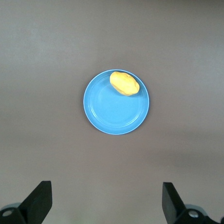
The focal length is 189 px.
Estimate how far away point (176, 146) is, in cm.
61.9
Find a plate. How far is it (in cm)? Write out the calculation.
Pixel: (111, 114)
Edge pixels: (83, 102), (149, 102)
Size in pixels = 149 - 83 = 66 px
Physical size: about 20.1 cm
Distance from the camera = focal length * physical size / size in pixels = 189 * 20.1 / 66 = 57.6 cm
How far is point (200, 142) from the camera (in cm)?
61.6
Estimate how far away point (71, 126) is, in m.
0.61
